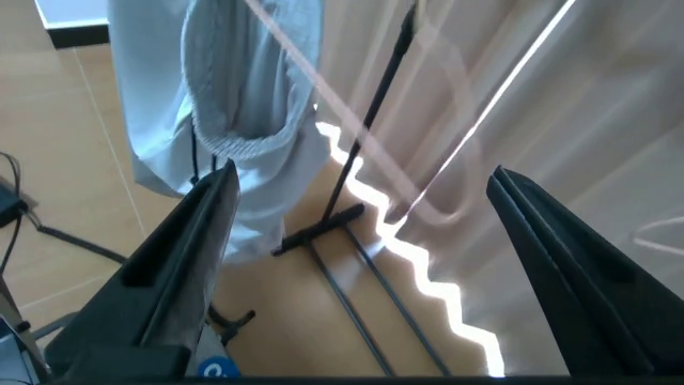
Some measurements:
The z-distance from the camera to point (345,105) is one thousand two hundred twenty-six millimetres.
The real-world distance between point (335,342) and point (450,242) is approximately four hundred seventy-nine millimetres.
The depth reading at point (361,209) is one thousand two hundred sixty millimetres.
